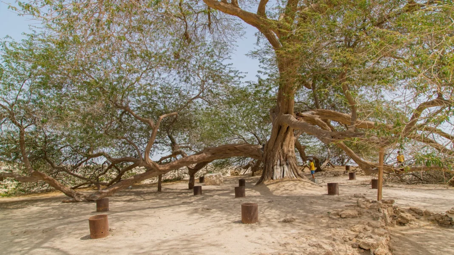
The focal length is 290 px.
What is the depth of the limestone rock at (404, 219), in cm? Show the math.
Endpoints: (396, 218), (412, 218)
Real span ~ 29.8 cm
Span in the image = 412 - 396 = 16 px
Distance = focal length * real span / span in the image = 290 * 29.8 / 16 = 540.1 cm
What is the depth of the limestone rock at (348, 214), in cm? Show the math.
Endpoints: (339, 214), (358, 213)
Real span ~ 32.7 cm
Span in the image = sqrt((358 - 339)**2 + (214 - 213)**2) = 19 px
Distance = focal length * real span / span in the image = 290 * 32.7 / 19 = 499.1 cm
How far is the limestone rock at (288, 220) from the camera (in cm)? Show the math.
Endpoints: (279, 221), (295, 219)
Real span ~ 29.7 cm
Span in the image = sqrt((295 - 279)**2 + (221 - 219)**2) = 16 px
Distance = focal length * real span / span in the image = 290 * 29.7 / 16 = 538.3 cm
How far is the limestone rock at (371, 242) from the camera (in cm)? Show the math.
Endpoints: (358, 243), (386, 241)
Real span ~ 38.3 cm
Span in the image = sqrt((386 - 358)**2 + (243 - 241)**2) = 28 px
Distance = focal length * real span / span in the image = 290 * 38.3 / 28 = 396.7 cm
